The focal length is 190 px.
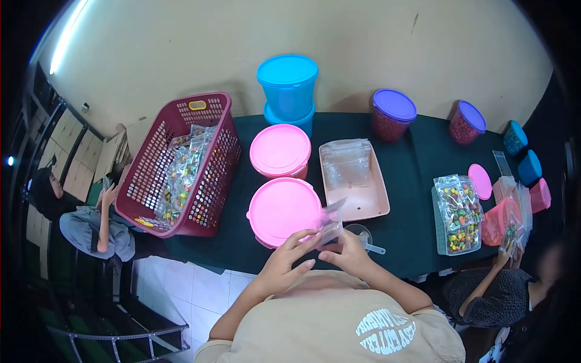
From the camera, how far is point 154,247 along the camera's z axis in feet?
2.58

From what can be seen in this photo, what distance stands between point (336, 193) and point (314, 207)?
0.763 ft

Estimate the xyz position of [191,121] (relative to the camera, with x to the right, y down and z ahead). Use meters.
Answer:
(-0.503, -0.306, 0.773)

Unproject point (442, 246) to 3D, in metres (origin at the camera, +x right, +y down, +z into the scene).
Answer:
(0.569, 0.238, 0.508)

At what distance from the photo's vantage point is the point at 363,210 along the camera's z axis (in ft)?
2.24

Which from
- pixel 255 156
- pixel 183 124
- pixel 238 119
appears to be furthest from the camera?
pixel 238 119

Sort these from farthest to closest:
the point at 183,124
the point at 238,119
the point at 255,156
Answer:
the point at 238,119
the point at 183,124
the point at 255,156

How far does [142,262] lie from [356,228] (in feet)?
7.38

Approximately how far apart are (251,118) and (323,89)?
0.43 metres

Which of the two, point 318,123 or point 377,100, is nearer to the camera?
point 377,100

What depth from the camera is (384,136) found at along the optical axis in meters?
0.79

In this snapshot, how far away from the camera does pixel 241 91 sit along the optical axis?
0.83m

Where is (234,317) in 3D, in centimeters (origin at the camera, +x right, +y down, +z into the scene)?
(-12.4, 28.0, 30.3)

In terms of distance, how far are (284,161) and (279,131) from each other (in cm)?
11.9

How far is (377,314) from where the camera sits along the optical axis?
0.20 m

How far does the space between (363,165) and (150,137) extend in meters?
0.94

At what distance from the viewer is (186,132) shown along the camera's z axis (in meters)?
0.82

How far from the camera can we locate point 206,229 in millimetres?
609

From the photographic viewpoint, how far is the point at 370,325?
0.608 feet

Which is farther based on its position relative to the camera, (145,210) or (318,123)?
(318,123)

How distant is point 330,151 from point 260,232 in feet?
1.34

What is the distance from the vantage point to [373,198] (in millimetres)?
710
